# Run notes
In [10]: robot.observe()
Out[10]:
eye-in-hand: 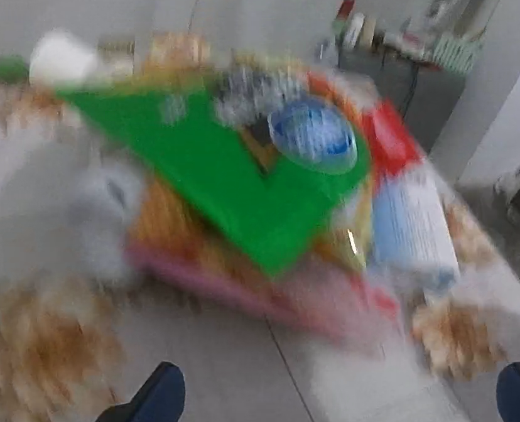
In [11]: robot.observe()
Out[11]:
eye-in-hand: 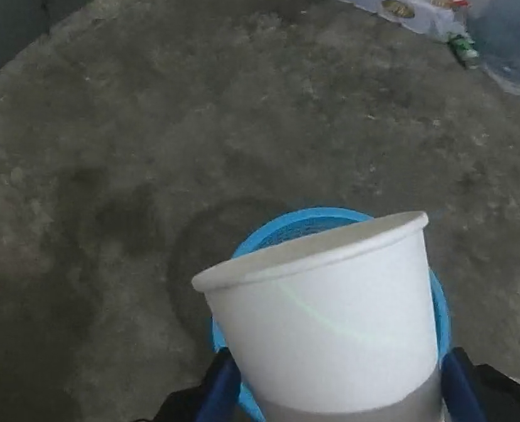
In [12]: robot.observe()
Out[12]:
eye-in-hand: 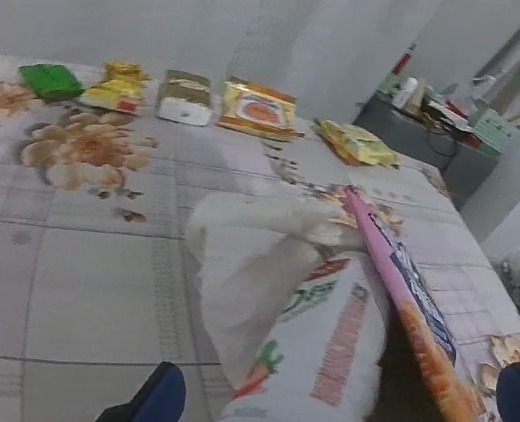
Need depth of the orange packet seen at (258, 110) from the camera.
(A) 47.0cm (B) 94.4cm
A
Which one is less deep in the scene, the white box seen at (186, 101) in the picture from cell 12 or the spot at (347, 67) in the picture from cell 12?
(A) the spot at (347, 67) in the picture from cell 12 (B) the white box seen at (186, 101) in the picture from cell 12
B
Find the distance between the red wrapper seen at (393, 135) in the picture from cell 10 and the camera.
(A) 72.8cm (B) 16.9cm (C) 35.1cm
C
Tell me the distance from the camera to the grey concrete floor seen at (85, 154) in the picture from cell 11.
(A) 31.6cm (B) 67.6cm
B
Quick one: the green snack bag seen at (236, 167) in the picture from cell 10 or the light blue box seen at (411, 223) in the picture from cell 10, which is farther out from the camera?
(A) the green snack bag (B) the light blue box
B
